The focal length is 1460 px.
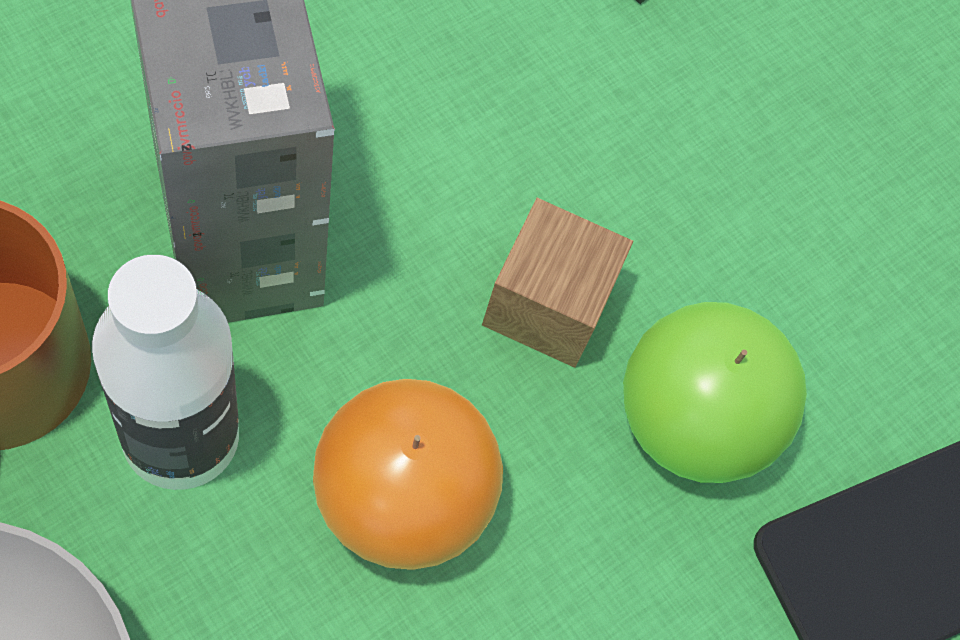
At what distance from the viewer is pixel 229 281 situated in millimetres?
621

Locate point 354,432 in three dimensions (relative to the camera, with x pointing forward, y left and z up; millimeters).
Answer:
(579, 50, -45)

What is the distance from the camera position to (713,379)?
1.973 ft

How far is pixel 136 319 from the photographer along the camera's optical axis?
0.498m

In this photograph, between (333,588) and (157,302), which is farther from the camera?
(333,588)

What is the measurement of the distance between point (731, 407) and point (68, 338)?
272 mm

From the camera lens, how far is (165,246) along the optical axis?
0.673 m

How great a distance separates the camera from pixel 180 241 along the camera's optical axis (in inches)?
22.71

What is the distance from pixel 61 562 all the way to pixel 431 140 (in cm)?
27.2

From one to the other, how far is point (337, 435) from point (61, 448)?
0.132 meters

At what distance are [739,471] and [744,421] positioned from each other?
0.089ft

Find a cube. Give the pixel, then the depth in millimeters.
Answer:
(556, 282), 637 millimeters

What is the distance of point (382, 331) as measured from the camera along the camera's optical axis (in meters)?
0.669

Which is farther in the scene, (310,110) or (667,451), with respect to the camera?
(667,451)

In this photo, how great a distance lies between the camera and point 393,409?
0.581m

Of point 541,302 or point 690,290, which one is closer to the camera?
point 541,302

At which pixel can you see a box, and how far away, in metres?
(240, 148), 0.522 metres

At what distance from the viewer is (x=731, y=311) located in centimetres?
62.2

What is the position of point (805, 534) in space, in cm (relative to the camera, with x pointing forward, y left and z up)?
(64.6, -14.5, -9.5)
